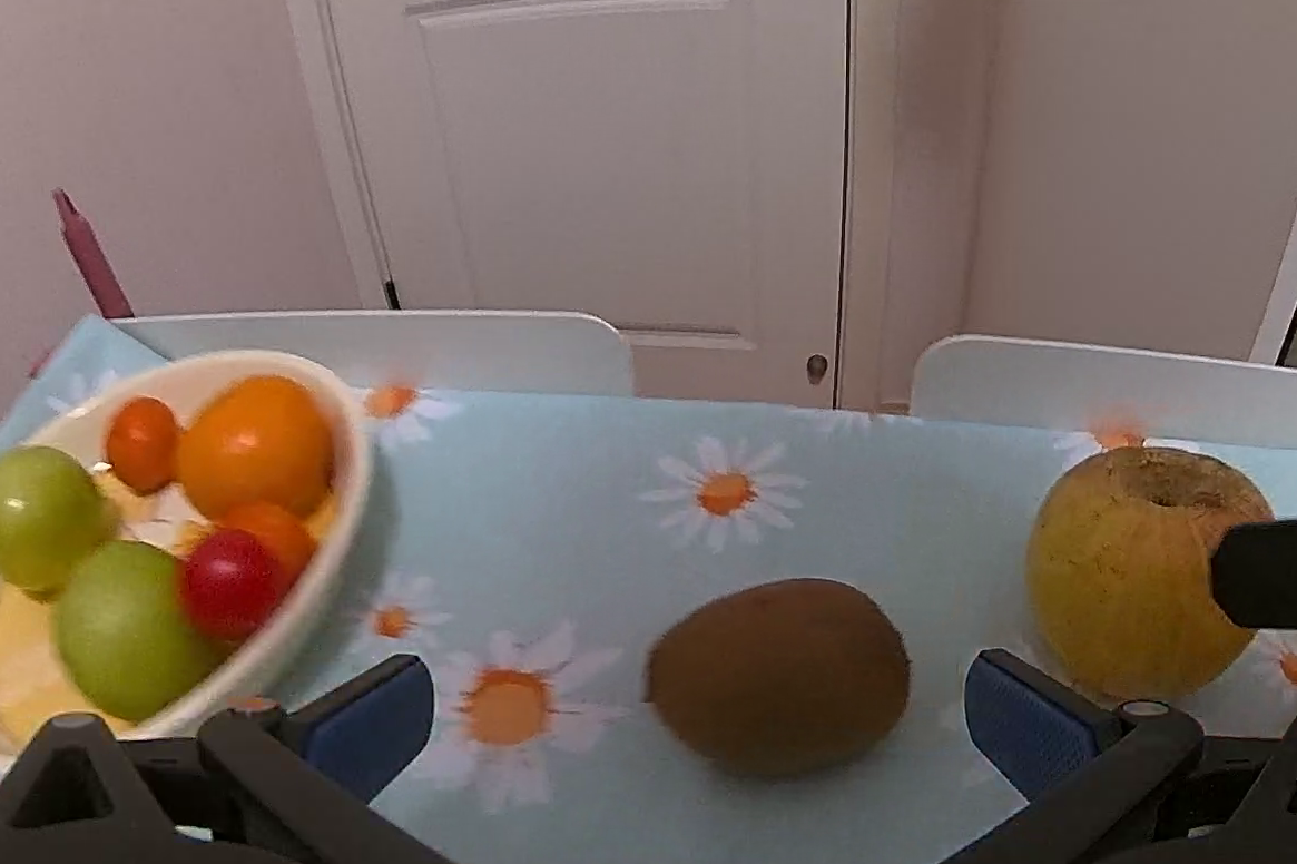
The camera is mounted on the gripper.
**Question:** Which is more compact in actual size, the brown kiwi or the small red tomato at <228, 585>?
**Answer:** the small red tomato

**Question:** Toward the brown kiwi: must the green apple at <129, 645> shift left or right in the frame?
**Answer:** right

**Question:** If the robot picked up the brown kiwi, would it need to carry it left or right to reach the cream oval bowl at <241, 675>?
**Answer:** left

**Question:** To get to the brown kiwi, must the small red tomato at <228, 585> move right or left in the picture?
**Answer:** right

